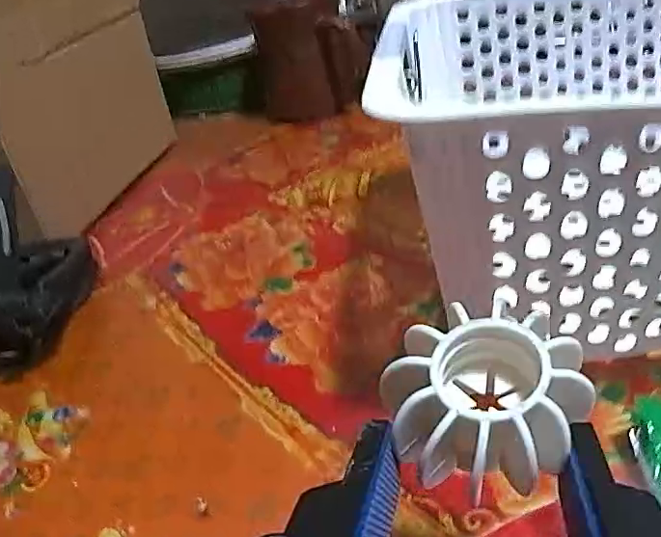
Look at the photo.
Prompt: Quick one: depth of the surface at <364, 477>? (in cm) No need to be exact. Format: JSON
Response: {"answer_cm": 10}

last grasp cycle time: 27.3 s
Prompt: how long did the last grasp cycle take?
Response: The last grasp cycle took 27.3 s.

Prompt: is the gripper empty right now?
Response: No, it's holding something.

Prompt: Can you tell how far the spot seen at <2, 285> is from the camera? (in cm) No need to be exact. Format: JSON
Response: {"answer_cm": 32}

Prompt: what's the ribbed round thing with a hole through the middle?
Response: It's an off-white plastic part with fins all around it, a bit like a paddle wheel.

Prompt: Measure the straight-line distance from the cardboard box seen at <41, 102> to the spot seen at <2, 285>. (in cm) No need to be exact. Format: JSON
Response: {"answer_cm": 15}

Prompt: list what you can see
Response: white basket, cardboard box, finned white part, gripper jaws, floral cloth, dark brown object, black item, something shiny green

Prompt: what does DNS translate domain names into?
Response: IP addresses

